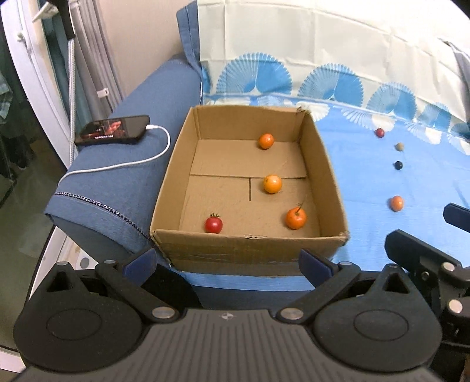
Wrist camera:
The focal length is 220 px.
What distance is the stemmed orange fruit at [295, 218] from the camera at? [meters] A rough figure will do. 0.37 meters from the camera.
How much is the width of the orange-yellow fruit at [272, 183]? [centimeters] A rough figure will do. It's about 4 centimeters across.
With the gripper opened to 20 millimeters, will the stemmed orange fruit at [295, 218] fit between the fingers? Nope
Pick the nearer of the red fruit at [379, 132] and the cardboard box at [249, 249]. The cardboard box is nearer.
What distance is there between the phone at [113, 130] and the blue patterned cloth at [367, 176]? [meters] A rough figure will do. About 0.60 meters apart.
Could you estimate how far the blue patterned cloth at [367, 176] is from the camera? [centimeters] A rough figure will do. I'd estimate 49 centimeters.
